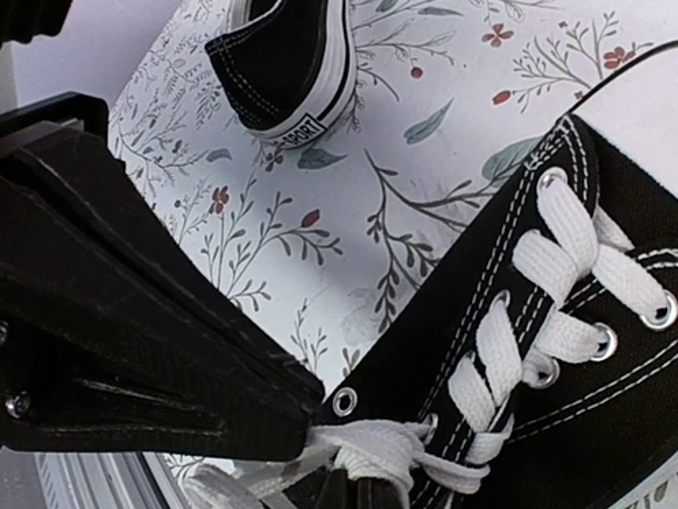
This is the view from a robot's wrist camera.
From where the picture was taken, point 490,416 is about 9.2 centimetres away.
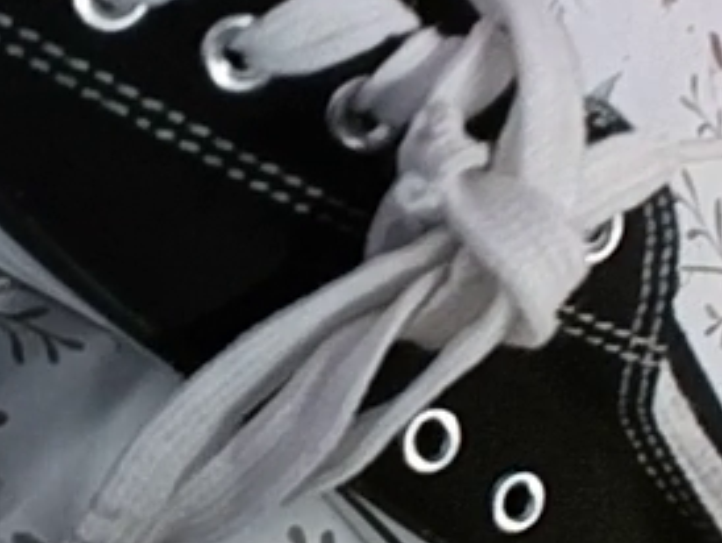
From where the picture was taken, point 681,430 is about 13.9 centimetres away.
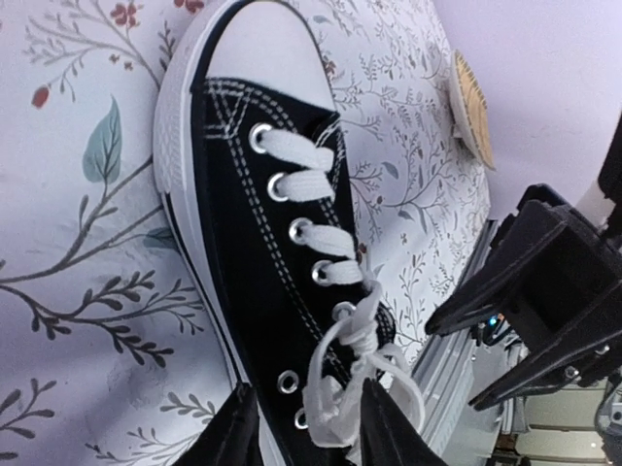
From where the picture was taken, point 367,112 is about 23.3 centimetres away.
